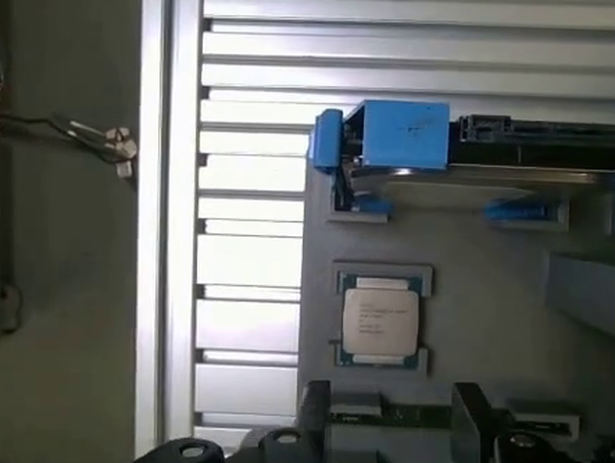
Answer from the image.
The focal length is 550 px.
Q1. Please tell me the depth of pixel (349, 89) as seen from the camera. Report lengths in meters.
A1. 0.324 m

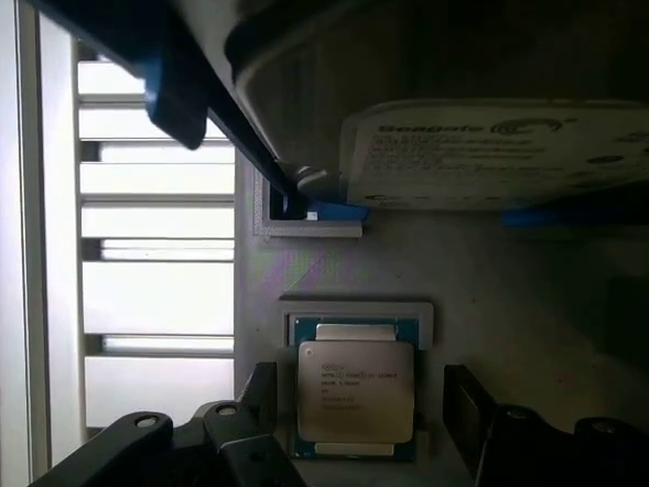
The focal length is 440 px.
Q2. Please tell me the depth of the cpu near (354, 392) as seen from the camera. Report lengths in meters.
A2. 0.154 m

